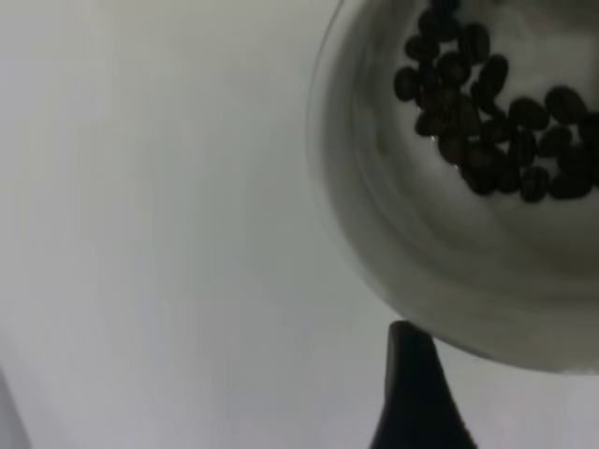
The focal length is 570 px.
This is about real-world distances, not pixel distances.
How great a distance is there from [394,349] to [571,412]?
0.452ft

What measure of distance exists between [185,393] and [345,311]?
4.19 inches

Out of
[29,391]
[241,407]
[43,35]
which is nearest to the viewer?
[43,35]

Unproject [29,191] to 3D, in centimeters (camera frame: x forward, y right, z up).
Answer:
(28.1, -13.4, 1.9)

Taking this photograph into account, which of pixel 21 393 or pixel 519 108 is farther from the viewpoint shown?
pixel 21 393

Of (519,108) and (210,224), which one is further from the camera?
(210,224)

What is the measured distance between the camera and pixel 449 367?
22.9 centimetres

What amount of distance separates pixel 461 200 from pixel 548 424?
0.309 feet

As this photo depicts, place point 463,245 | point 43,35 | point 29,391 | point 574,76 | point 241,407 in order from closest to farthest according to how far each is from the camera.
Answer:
point 574,76 < point 463,245 < point 43,35 < point 241,407 < point 29,391

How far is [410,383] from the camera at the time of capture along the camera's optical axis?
0.098 meters

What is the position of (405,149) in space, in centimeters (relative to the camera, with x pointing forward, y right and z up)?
(20.0, 3.5, 2.9)

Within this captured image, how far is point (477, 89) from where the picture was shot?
18.5 centimetres

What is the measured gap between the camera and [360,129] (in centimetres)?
19.8

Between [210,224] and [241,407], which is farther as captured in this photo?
[241,407]

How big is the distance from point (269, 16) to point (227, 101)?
0.036 m

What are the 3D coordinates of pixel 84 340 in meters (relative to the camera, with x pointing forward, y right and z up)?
(0.306, -0.117, -0.058)

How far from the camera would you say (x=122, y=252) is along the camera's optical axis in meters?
0.274

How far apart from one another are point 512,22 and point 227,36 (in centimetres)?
10.0

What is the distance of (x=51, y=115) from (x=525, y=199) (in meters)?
0.203

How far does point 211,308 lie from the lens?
26.6 cm

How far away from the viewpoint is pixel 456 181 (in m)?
0.198

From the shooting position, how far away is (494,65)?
0.594 feet

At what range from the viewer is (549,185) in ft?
0.616
